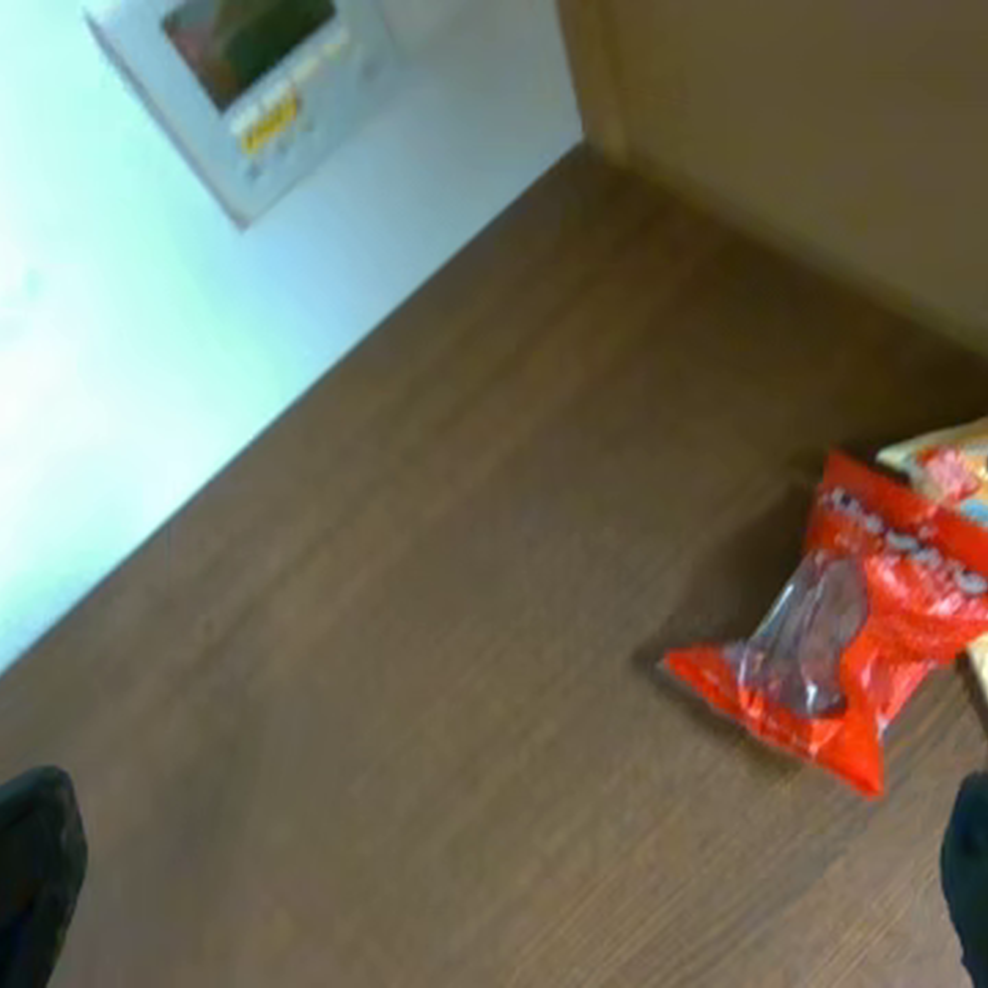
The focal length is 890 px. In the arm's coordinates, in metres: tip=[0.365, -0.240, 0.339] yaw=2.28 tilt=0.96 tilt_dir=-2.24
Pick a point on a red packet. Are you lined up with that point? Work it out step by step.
Red packet: pixel (863, 629)
Going straight down, the gripper lands at: (718, 943)
Error right in the image ~ 0.077 m
Error up in the image ~ 0.119 m
Image right, in the arm's axes = (cos(yaw), sin(yaw)) = (cos(2.28), sin(2.28)) = (-0.651, 0.759)
Image up, in the arm's axes = (-sin(yaw), cos(yaw)) = (-0.759, -0.651)
Move = error right * image right + error up * image up = 0.077 * (-0.651, 0.759) + 0.119 * (-0.759, -0.651) = (-0.140, -0.019) m
Goal = tip + move = (0.365, -0.240) + (-0.140, -0.019) = (0.225, -0.259) m
Distance to move = sqrt((-0.140)**2 + (-0.019)**2) = 0.141 m
Lined up (within 0.02 m)? 0.141 >= 0.02, so no
